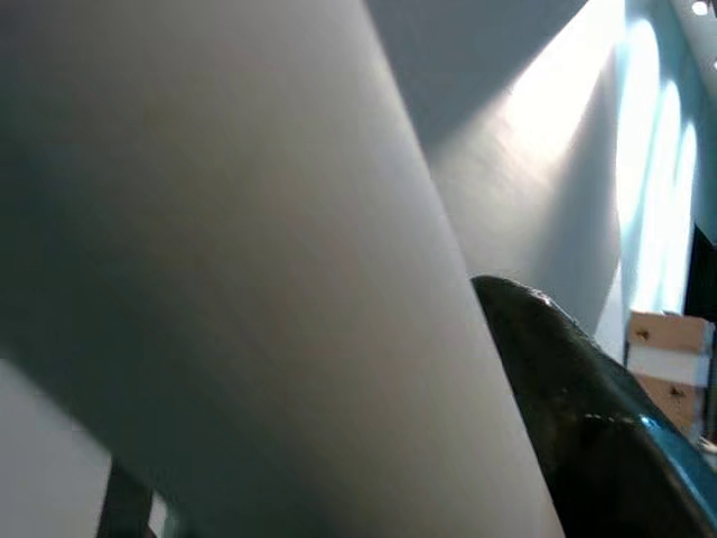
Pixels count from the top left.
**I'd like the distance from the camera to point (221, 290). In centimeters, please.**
5.2 cm

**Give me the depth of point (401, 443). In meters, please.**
0.062 m

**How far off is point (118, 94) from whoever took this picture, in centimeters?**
4.7 cm

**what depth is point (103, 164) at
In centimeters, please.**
4.7 cm

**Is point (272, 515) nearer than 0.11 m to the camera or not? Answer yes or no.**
yes

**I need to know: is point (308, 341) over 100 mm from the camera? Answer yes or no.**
no

